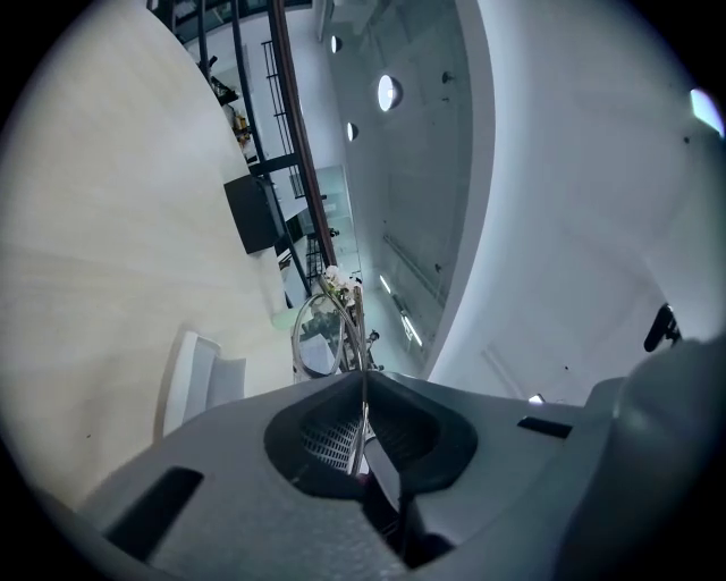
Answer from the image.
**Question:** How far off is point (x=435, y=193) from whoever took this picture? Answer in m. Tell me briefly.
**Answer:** Estimated at 3.08 meters.

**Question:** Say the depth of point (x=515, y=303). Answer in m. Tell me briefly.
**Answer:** It's about 2.13 meters away.

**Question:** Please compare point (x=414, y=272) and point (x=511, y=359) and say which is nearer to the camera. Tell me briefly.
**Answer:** Point (x=511, y=359) is closest.

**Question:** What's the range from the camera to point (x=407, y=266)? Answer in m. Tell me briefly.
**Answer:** 5.07 meters or so.

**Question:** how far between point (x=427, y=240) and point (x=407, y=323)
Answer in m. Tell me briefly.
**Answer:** They're about 2.79 meters apart.

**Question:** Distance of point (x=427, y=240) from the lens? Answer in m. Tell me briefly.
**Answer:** 3.86 meters or so.

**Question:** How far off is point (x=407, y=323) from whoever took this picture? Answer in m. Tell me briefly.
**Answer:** 5.41 meters or so.

